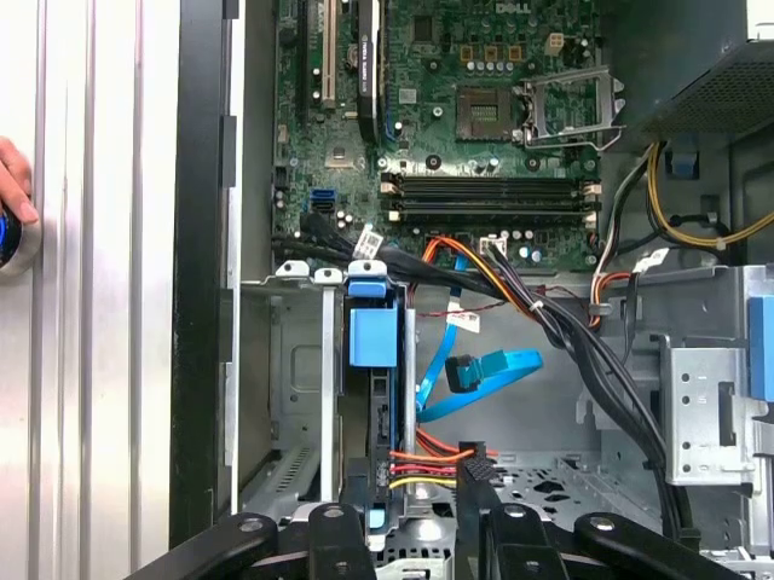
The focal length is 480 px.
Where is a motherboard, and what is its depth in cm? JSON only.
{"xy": [415, 103], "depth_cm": 36.3}
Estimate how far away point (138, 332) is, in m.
0.378
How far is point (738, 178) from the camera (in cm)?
36.3
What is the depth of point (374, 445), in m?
0.218
